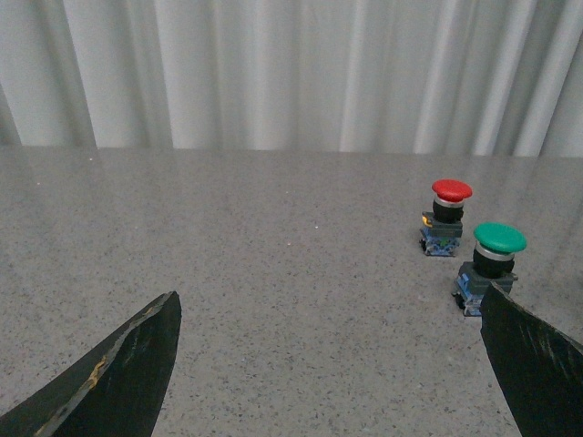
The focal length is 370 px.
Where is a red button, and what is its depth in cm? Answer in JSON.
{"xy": [452, 190], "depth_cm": 35.1}
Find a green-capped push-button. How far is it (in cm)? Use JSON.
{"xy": [503, 238], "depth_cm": 27.9}
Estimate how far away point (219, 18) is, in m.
0.612
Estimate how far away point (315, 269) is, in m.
0.365
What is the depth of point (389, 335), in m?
0.290
